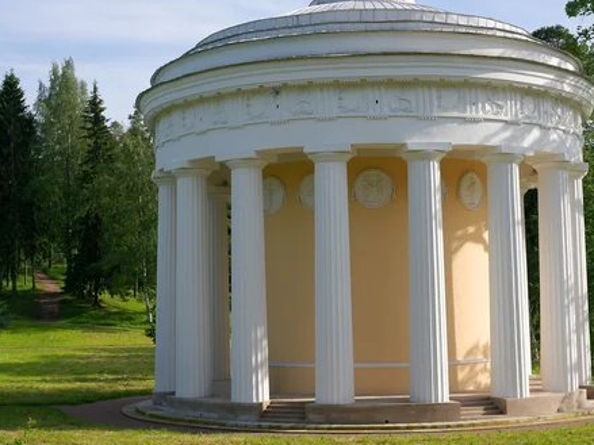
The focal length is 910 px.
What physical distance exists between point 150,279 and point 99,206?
7282 mm

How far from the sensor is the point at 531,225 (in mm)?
42643

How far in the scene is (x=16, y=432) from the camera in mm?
20029

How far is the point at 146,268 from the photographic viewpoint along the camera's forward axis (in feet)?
179

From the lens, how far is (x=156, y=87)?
77.7 feet

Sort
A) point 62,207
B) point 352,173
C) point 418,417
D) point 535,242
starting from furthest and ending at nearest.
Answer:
point 62,207
point 535,242
point 352,173
point 418,417

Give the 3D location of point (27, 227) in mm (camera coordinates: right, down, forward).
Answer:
(-19138, 384, 64454)

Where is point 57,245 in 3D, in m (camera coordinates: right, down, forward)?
(-20.87, 2.00, 79.07)

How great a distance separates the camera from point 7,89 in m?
66.8

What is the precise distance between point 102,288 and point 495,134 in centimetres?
4753

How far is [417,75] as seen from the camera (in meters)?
20.8

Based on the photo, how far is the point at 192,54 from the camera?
902 inches

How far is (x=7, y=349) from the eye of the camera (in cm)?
4657

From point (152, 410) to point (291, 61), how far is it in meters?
9.72

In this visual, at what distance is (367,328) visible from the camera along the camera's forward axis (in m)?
23.1

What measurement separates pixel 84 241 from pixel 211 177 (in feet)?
126

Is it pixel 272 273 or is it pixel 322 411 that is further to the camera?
pixel 272 273

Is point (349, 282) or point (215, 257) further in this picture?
point (215, 257)

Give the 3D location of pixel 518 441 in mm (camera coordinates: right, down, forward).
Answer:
(4060, 4011, 16733)

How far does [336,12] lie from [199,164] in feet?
16.8

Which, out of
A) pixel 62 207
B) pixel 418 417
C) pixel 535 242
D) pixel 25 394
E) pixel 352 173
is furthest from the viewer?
pixel 62 207

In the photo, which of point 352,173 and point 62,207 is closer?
point 352,173

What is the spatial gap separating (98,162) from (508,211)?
161 ft
